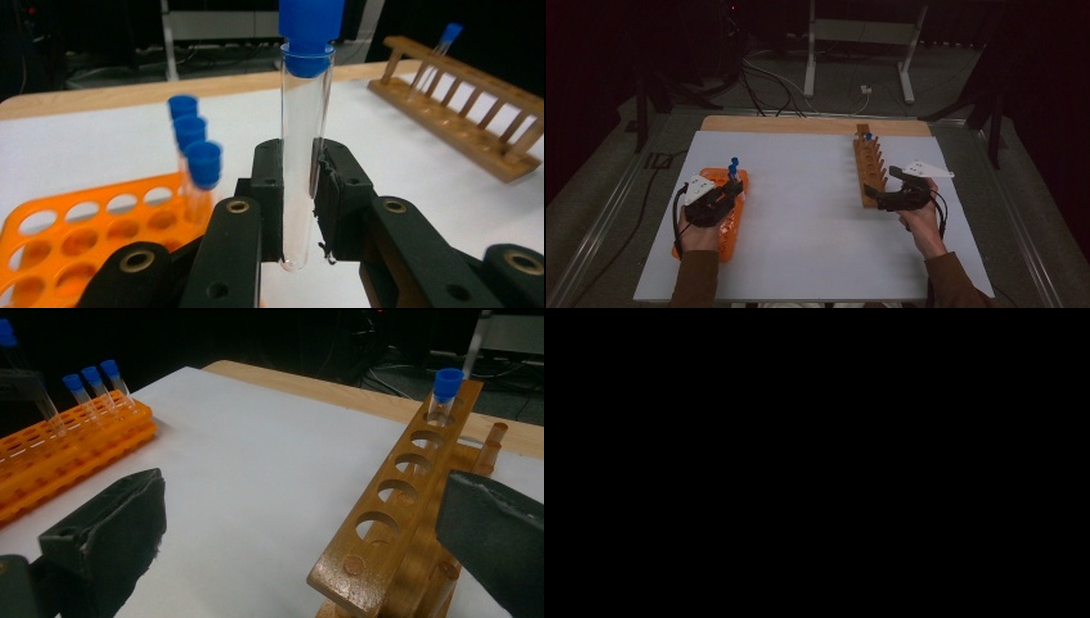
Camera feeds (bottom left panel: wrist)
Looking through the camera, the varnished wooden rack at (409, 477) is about 6.9in away.
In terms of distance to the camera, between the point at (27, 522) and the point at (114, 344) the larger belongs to the point at (114, 344).
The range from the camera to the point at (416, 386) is 64.7in.
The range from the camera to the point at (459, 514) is 3.0in.
